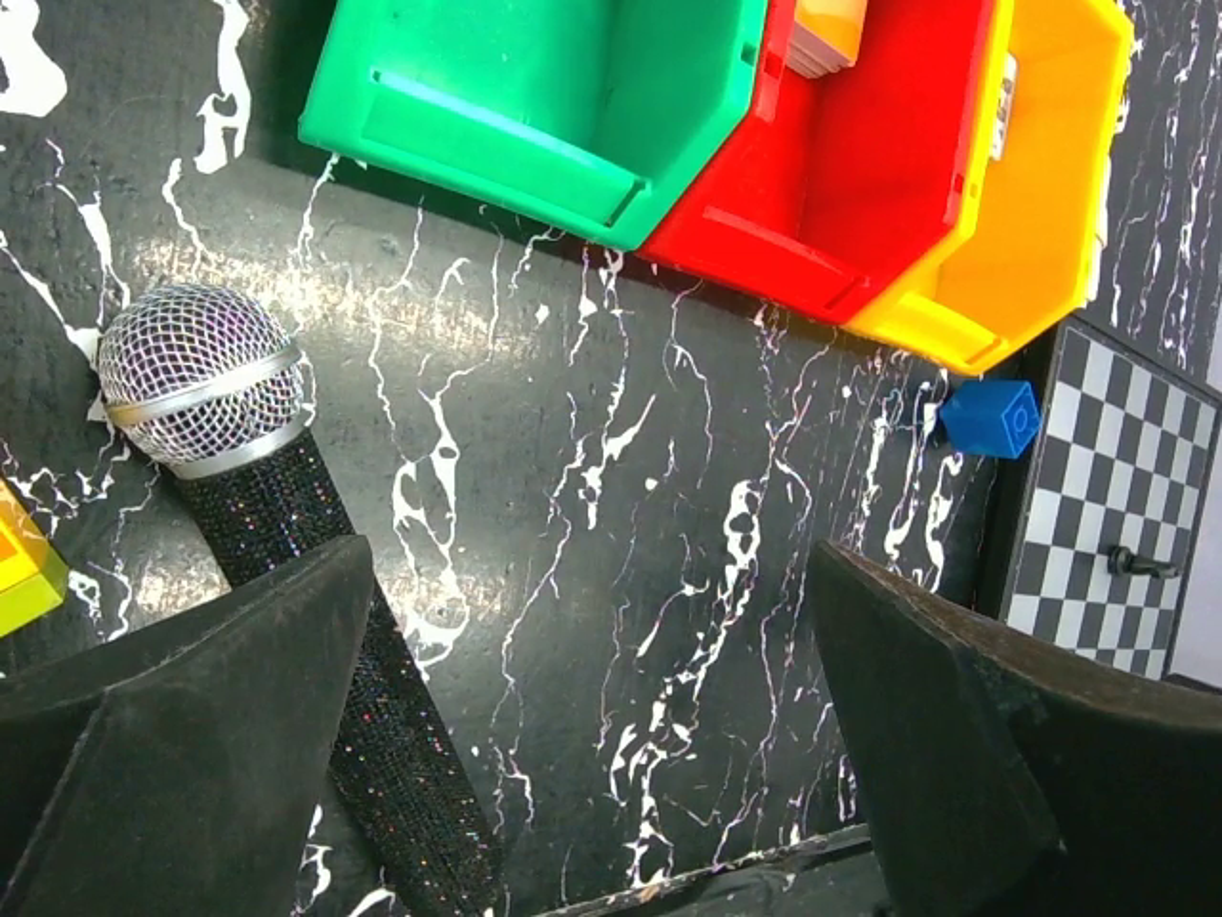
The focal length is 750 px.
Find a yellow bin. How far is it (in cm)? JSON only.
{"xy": [1007, 276], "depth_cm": 39.6}
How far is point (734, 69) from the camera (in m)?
0.229
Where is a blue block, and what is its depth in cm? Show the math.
Position in the image: (990, 419)
Endpoints: (942, 419), (1039, 419)
Span in pixels = 1039 − 942 = 97 px
Physical span ≈ 5.3 cm
Distance from the camera = focal length × physical span ÷ span in pixels = 750 × 5.3 ÷ 97 = 41.0 cm
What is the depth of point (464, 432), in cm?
28.1
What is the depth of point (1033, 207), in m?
0.388
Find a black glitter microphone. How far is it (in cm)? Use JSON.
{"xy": [197, 367], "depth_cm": 18.5}
